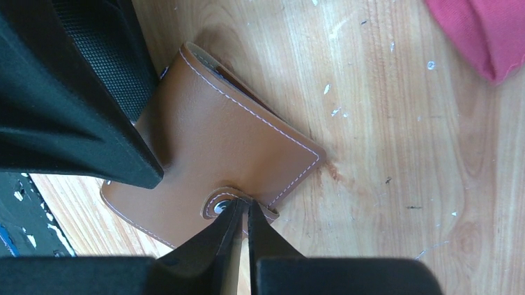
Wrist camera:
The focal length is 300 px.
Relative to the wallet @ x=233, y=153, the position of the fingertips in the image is lower.
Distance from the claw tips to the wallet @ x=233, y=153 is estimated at 2.8 cm.
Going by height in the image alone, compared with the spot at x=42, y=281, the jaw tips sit higher.
